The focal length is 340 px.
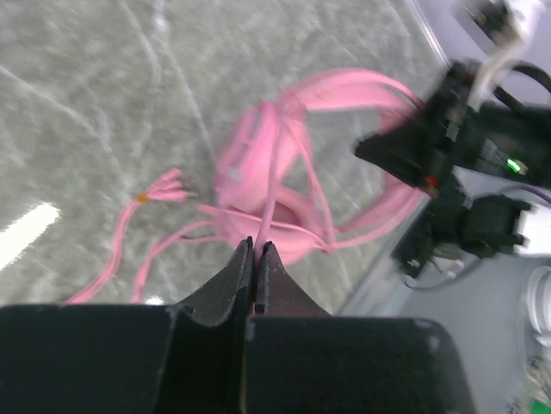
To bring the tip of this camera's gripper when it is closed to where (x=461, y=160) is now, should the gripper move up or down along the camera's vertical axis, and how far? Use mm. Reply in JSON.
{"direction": "up", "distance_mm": 57}

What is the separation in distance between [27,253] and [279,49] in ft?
1.234

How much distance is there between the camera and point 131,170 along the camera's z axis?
1.202 feet

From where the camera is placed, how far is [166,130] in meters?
0.382

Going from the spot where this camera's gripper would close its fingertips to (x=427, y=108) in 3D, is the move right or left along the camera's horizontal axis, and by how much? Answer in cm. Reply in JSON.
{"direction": "right", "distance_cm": 13.0}

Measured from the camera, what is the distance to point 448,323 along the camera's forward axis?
0.618 m

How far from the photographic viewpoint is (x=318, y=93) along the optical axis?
0.919 ft

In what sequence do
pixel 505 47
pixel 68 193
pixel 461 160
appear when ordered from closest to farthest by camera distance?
pixel 505 47
pixel 461 160
pixel 68 193

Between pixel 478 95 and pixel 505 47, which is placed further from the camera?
pixel 478 95

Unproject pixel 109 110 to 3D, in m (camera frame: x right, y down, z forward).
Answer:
(-0.175, -0.104, 0.356)

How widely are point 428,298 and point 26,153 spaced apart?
0.616 metres

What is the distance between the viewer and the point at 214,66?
0.407 m

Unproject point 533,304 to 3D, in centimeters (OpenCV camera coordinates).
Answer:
(55.7, 20.4, 71.7)

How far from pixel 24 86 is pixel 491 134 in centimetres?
41.6

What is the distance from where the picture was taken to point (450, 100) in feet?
0.826

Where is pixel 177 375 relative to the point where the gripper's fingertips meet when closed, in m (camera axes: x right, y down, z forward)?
(-0.006, 0.002, -0.109)

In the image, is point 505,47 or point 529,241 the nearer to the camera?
point 505,47

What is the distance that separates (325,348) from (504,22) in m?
0.263

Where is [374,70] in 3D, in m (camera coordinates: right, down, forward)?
(0.158, -0.217, 0.525)

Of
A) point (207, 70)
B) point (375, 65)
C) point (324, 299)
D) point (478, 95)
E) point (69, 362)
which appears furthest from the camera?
point (375, 65)

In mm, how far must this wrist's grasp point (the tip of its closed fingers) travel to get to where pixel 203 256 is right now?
270

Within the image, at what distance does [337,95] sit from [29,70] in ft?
0.968

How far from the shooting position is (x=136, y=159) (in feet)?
1.209

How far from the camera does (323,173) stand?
48.3 centimetres

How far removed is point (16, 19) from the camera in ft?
1.043

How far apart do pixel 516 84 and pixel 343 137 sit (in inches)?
15.02

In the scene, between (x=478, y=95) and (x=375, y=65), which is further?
(x=375, y=65)
